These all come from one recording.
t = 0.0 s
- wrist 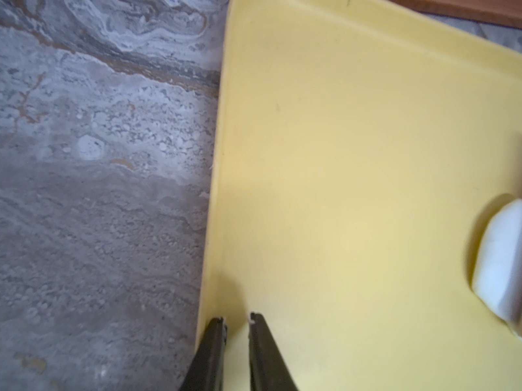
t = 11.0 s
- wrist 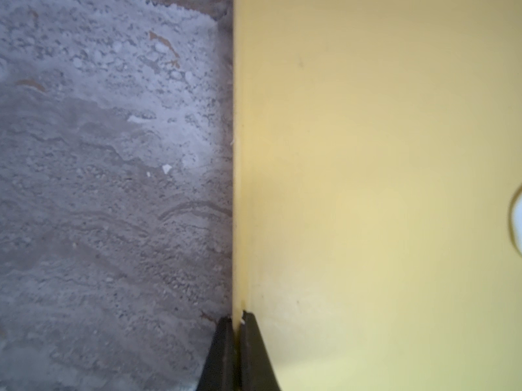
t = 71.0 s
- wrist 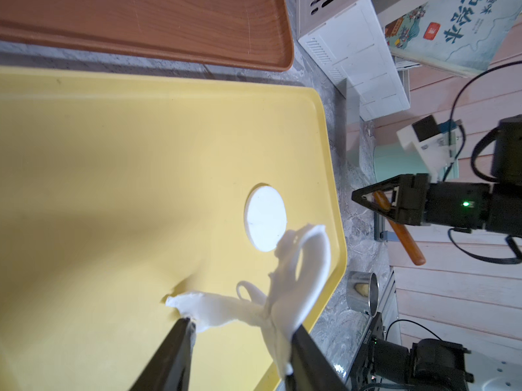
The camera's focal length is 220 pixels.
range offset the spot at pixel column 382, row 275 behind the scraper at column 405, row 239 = 296 mm
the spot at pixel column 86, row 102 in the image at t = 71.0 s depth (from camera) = 114 mm
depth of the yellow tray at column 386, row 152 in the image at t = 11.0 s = 103 mm
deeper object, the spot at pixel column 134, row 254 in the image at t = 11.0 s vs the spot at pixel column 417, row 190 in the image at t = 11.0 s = the spot at pixel column 417, row 190 in the image at t = 11.0 s
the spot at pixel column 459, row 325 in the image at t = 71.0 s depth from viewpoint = 669 mm
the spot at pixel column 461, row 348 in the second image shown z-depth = 117 mm
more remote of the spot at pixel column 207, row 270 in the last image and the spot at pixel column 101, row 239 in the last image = the spot at pixel column 207, row 270 in the last image
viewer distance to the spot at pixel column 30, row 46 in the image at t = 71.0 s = 98 mm
